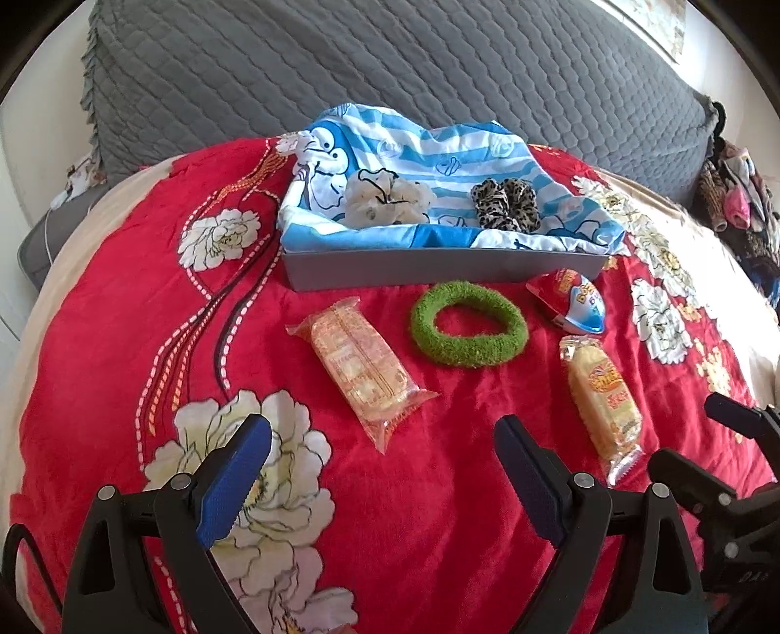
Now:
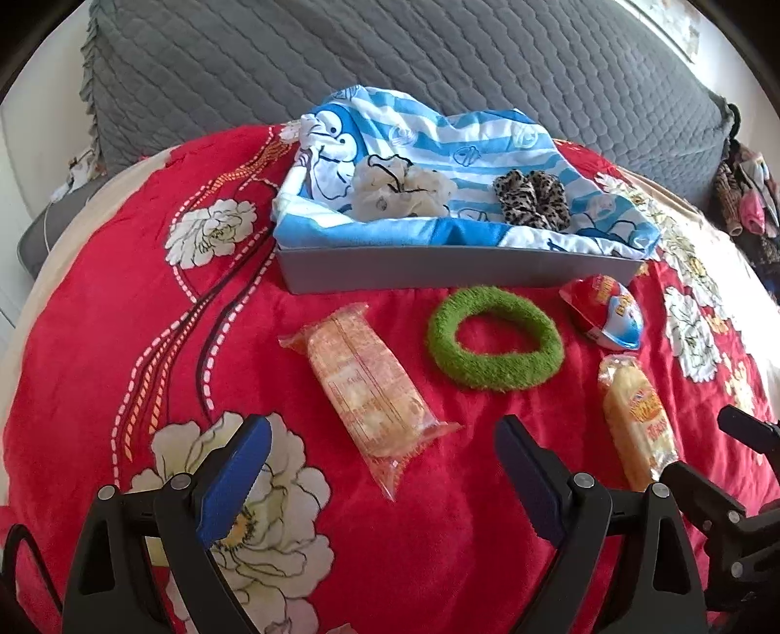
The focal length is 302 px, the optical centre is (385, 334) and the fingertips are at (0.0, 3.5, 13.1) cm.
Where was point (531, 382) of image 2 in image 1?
[498, 358]
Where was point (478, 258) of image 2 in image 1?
[453, 257]
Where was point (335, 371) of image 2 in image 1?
[334, 350]
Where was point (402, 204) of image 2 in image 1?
[388, 213]
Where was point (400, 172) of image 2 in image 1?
[387, 185]
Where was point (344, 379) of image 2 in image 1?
[342, 356]
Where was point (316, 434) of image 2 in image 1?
[319, 403]
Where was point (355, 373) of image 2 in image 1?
[351, 351]
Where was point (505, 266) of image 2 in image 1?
[477, 263]
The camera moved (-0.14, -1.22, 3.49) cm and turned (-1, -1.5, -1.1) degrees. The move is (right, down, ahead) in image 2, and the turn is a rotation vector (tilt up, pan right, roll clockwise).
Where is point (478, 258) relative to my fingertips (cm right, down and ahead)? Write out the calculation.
Match in image 1: (453, 257)
Lens distortion: too large to triangulate
Depth: about 18.6 cm
Right of the camera: about 6.0 cm
Down from the camera: about -5.0 cm
From the fingertips = (right, down, depth) - fingertips = (6.0, -5.0, 18.6) - (0.0, 3.5, 13.1) = (6.0, -8.5, 5.5) cm
Between the fingers? no
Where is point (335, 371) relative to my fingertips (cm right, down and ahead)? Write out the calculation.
Match in image 1: (334, 350)
Lens distortion: small
Corrected for the turn = (334, 350) rotated by (1, 1.5, 1.1) degrees = (342, 344)
Disparity in y = 344 - 371 = -27 px
Pixels from centre = 344 - 334 = 10 px
Depth = (focal length * move down - pixels from centre * move ahead) / disparity = (302 * (-1.22) - 10 * 3.49) / (-27) = (-368.44 - 34.9) / (-27) = -403.34 / (-27) = 14.9 cm
Right of the camera = (x - centre x) * depth / focal length = (335 - 385) * 14.9 / 302 = -2.5 cm
Down from the camera = (y - centre y) * depth / focal length = (371 - 334) * 14.9 / 302 = 1.8 cm
From the fingertips = (right, down, depth) - fingertips = (-2.5, 1.8, 14.9) - (0.0, 3.5, 13.1) = (-2.5, -1.7, 1.8) cm
Between the fingers? no
